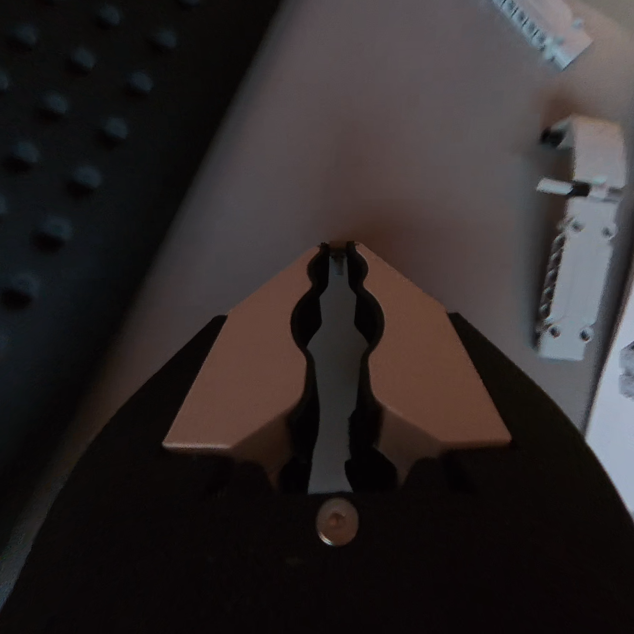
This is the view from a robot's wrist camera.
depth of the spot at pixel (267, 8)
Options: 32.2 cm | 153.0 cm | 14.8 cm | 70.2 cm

14.8 cm

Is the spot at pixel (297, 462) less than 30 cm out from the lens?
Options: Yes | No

Yes

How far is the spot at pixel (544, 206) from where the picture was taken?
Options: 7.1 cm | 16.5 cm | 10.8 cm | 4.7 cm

16.5 cm

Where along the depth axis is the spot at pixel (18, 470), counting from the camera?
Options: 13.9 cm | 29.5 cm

13.9 cm

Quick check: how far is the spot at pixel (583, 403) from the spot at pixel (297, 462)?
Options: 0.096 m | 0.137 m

0.137 m

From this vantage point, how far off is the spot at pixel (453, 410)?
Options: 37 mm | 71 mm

71 mm

